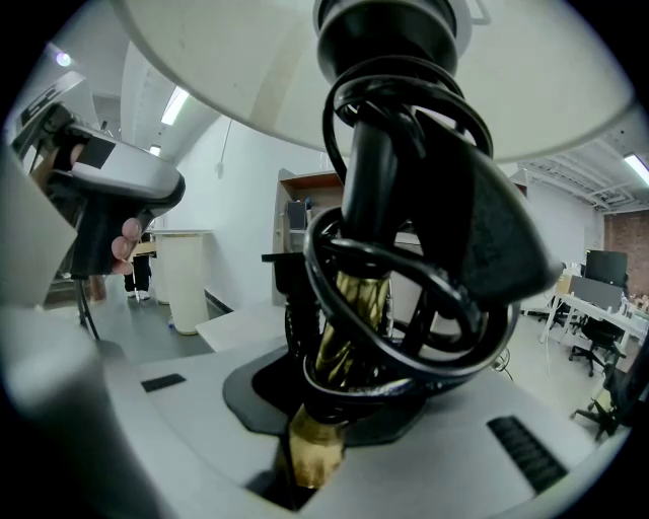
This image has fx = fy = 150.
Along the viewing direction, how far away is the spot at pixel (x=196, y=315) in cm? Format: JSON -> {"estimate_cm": 82.5}
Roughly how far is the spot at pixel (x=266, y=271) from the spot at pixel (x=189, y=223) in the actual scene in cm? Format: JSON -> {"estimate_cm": 144.3}
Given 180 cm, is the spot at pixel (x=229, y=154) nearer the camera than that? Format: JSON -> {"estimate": true}
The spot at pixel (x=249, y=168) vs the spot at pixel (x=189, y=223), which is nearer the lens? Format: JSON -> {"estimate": "spot at pixel (x=249, y=168)"}
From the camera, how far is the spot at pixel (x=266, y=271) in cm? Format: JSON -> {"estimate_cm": 84.0}
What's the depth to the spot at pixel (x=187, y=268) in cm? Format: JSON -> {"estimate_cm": 78.3}
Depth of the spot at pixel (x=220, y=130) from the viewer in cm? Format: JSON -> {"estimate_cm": 108.1}
